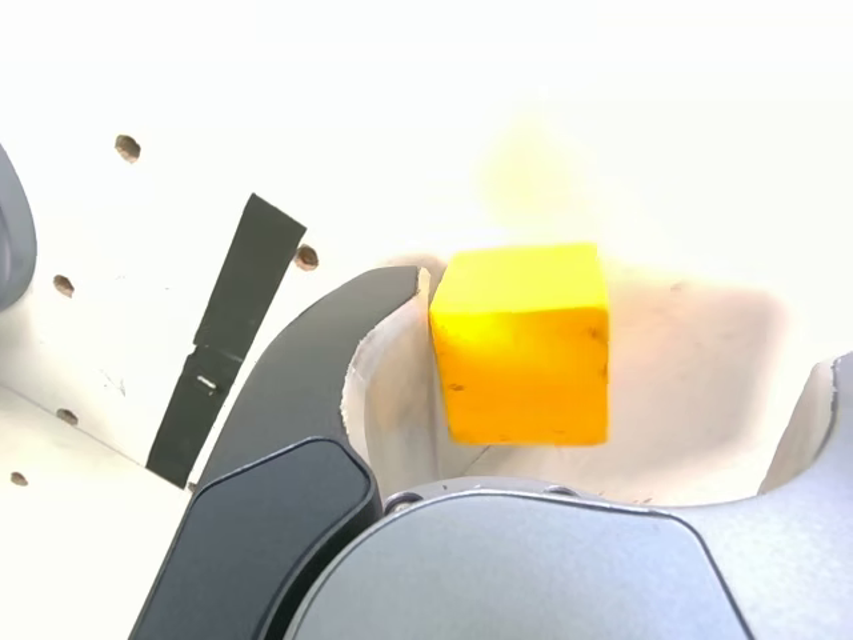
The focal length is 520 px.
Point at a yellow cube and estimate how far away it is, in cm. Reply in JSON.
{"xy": [520, 326], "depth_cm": 11.4}
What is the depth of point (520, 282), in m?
0.126
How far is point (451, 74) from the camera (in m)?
0.134
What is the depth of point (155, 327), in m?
0.194
